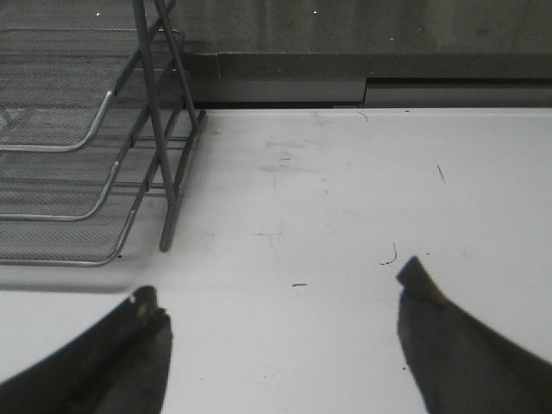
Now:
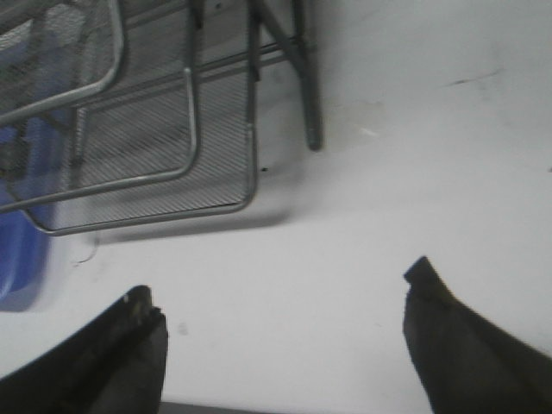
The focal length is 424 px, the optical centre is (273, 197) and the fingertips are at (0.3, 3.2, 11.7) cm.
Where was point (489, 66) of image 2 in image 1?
[277, 230]
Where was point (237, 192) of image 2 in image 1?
[102, 254]
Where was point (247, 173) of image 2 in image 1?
[116, 242]
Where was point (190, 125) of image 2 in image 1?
[102, 192]
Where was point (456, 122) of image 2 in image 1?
[253, 253]
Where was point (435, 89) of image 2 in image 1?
[246, 234]
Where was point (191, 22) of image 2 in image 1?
[127, 143]
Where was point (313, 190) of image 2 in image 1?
[152, 274]
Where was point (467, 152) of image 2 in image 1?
[255, 269]
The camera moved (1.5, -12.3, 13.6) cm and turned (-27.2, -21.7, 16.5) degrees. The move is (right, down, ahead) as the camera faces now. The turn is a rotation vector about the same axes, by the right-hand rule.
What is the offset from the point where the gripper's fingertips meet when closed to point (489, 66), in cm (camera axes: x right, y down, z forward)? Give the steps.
Match in image 1: (277, 230)
Lens distortion: small
Without the rotation = (277, 230) rotated by (27.2, 21.7, -16.5) degrees = (433, -17)
Shift in y = -17 - 66 = -83 px
Pixels from centre = -17 - 197 = -214 px
Depth = (focal length * move down - pixels from centre * move ahead) / shift = (424 * (-12.3) - (-214) * 13.6) / (-83) = (-5215.2 - (-2910.4)) / (-83) = -2304.8 / (-83) = 27.8 cm
Right of the camera: about 14.0 cm
Down from the camera: about -8.4 cm
From the fingertips = (right, down, depth) - fingertips = (14.0, -8.4, 27.8) - (0.3, 3.2, 11.7) = (13.7, -11.6, 16.1) cm
Between the fingers? no
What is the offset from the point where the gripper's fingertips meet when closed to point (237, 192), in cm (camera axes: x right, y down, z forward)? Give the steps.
Match in image 1: (102, 254)
Lens distortion: small
Without the rotation = (102, 254) rotated by (27.2, 21.7, -16.5) degrees = (262, 73)
Shift in y = 73 - 192 = -119 px
Pixels from centre = 73 - 197 = -124 px
Depth = (focal length * move down - pixels from centre * move ahead) / shift = (424 * (-12.3) - (-124) * 13.6) / (-119) = (-5215.2 - (-1686.4)) / (-119) = -3528.8 / (-119) = 29.7 cm
Right of the camera = (x - centre x) * depth / focal length = (237 - 273) * 29.7 / 424 = -2.5 cm
Down from the camera = (y - centre y) * depth / focal length = (192 - 197) * 29.7 / 424 = -0.4 cm
From the fingertips = (right, down, depth) - fingertips = (-2.5, -0.4, 29.7) - (0.3, 3.2, 11.7) = (-2.8, -3.6, 18.0) cm
Between the fingers? no
